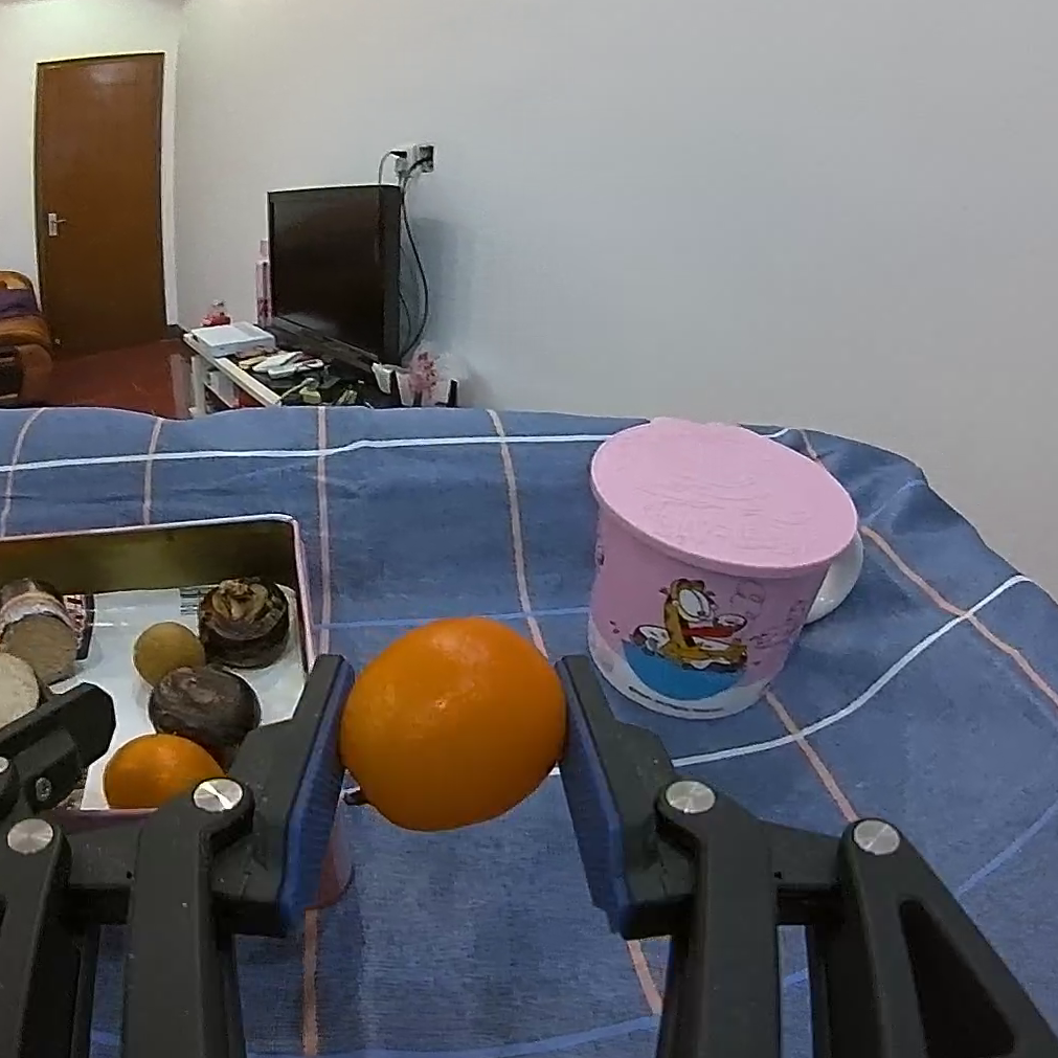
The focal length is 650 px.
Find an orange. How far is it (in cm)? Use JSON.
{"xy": [453, 723], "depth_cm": 9.4}
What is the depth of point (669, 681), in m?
0.220
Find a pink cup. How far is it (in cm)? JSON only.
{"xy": [721, 534], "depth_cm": 19.3}
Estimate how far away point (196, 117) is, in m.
3.023
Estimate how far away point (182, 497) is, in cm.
29.6
